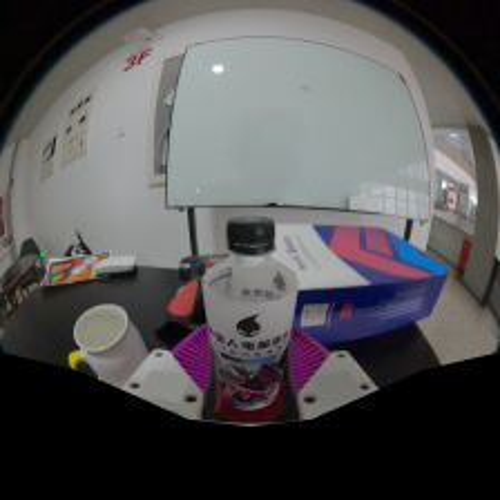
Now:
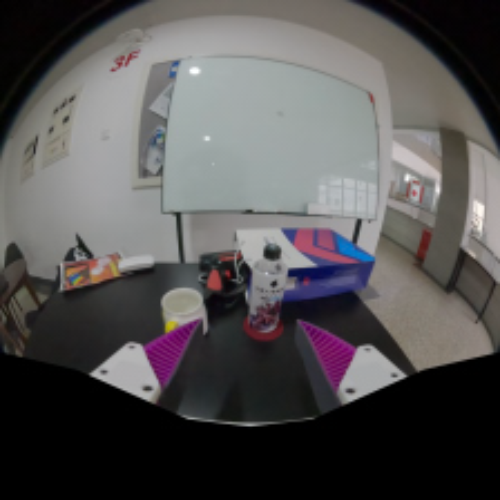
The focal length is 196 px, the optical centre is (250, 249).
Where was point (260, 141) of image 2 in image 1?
[283, 119]
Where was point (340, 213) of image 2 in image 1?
[389, 211]
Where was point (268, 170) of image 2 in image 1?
[297, 153]
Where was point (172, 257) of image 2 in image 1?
hidden
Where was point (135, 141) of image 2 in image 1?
[150, 136]
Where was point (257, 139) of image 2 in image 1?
[280, 117]
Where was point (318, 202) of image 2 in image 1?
[362, 195]
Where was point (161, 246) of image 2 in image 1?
[180, 251]
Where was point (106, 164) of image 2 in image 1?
[121, 161]
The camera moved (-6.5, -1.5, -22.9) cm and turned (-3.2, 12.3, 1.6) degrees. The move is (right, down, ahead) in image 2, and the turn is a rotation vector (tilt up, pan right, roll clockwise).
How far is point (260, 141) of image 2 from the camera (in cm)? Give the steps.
Same point in image 1: (283, 119)
Lens distortion: too large to triangulate
Estimated depth ≈ 81.1 cm
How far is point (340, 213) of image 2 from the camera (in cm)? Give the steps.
Same point in image 1: (389, 211)
Lens distortion: too large to triangulate
Estimated depth ≈ 98.2 cm
